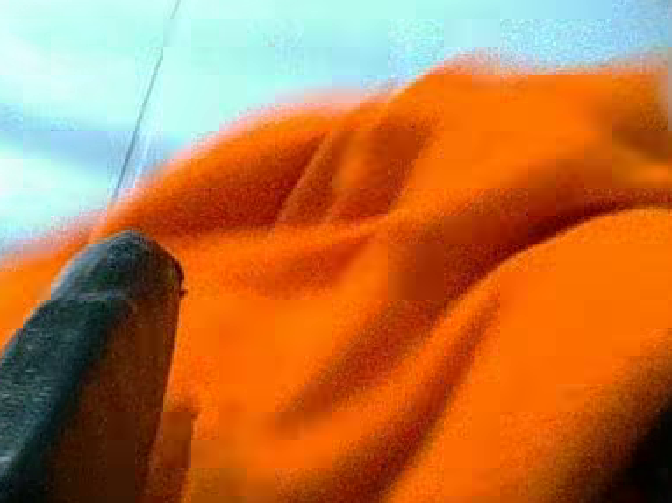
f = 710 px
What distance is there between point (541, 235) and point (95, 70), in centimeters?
21.2cm.
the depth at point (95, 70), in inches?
10.3in.
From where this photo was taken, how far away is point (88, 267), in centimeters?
8.3cm.
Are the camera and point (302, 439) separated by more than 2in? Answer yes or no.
Yes.
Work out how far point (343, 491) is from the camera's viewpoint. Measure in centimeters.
8.0cm.
